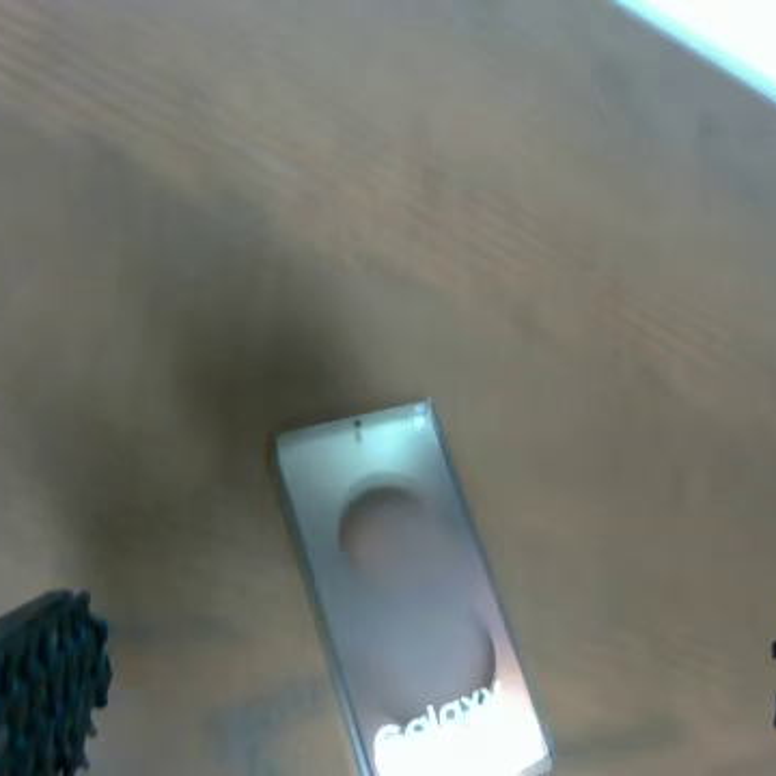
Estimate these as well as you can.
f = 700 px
- In the end effector frame, what up/down move lines me up with the phone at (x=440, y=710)? Roughly is fine.
- About 0.16 meters down.
- Approach-axis distance from fingertips to the phone, please. Roughly is fine.
- About 0.12 meters along the axis.
